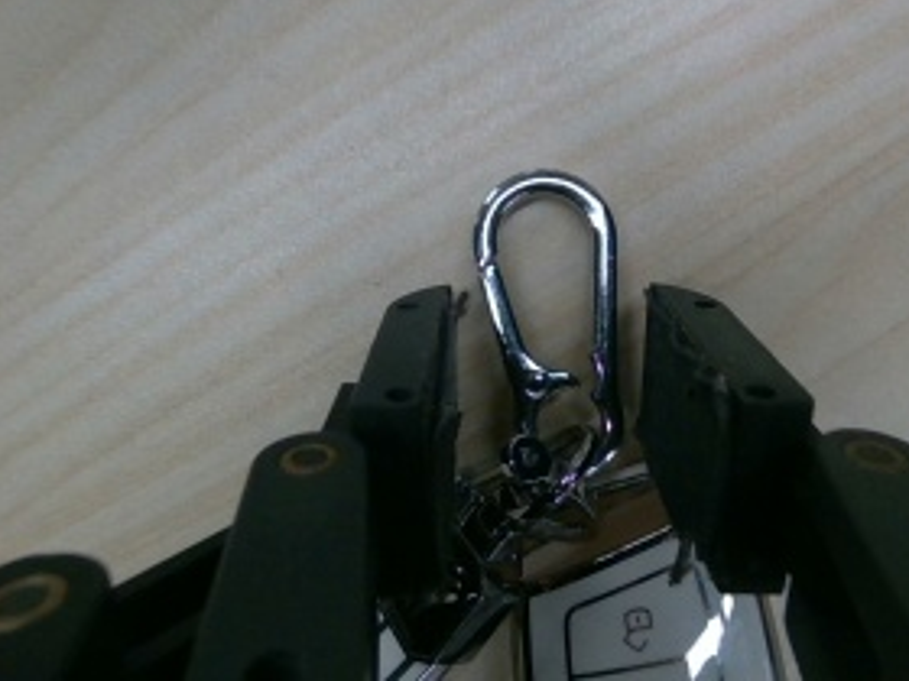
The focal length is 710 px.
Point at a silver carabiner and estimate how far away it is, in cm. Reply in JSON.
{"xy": [527, 458], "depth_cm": 9.2}
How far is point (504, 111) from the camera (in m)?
0.112
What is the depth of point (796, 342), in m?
0.113
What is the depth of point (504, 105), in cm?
11.1
